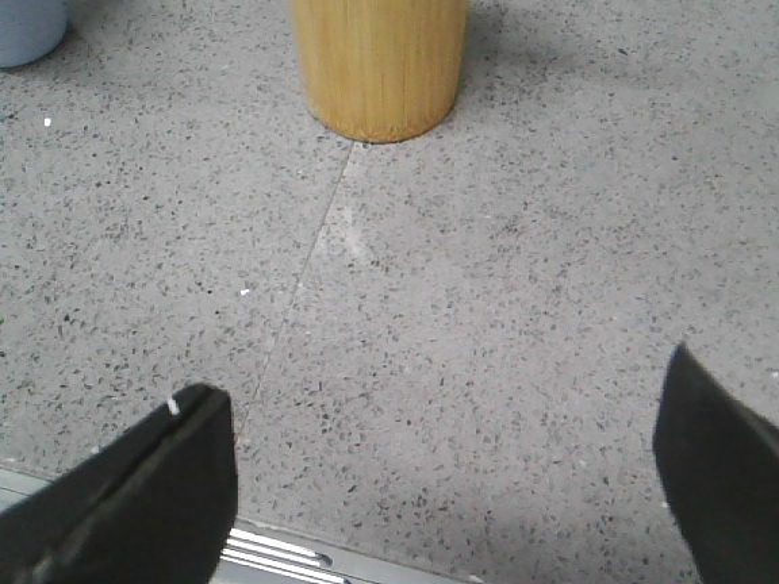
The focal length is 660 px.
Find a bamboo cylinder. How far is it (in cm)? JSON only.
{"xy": [380, 2], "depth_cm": 25.7}
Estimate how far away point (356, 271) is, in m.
0.29
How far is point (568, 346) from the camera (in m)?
0.27
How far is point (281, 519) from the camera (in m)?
0.24
